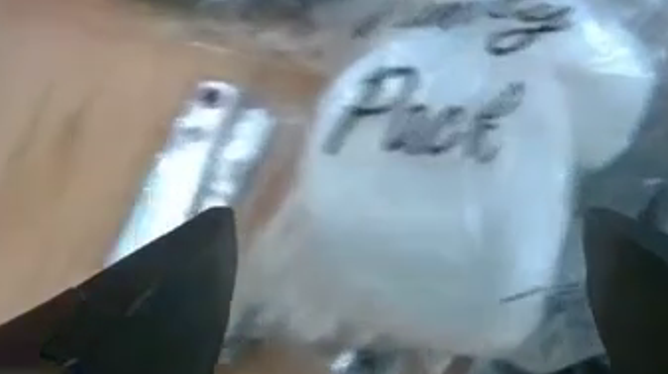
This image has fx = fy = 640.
What's the extra depth of pixel column 561, row 90 beyond pixel column 613, row 224, in cm? Just the number.
2.2
Camera distance of the white packet at column 466, row 167, in cm? Just the number.
11.0
If I drew a straight line from pixel column 619, row 367 to the white packet at column 466, row 167, how long would it be, in cm? Just the number.
3.9
I want to know how far pixel column 58, row 66 is from the camera. Answer in cm. Just the number.
17.2
Compare the depth of pixel column 383, row 38 and pixel column 619, row 367. Which is farther?
pixel column 383, row 38
Depth to pixel column 571, row 125, please. Answer in cm. Just the number.
12.1
